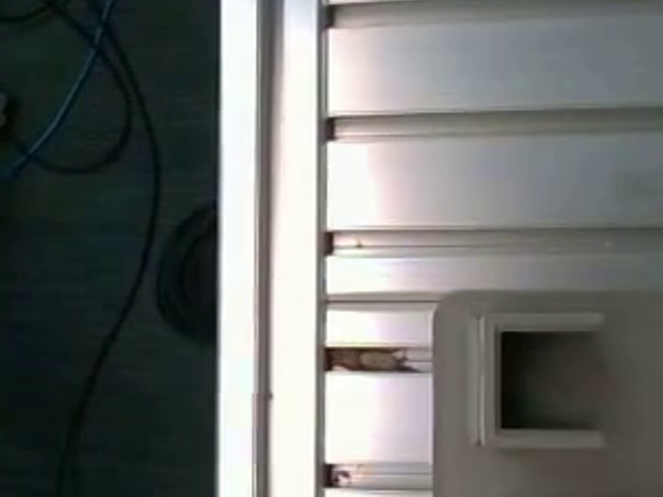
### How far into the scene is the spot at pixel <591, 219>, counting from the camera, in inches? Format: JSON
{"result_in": 11.5}

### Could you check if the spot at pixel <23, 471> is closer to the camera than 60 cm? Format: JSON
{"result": false}

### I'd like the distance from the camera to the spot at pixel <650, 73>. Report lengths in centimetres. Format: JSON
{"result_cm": 29.5}

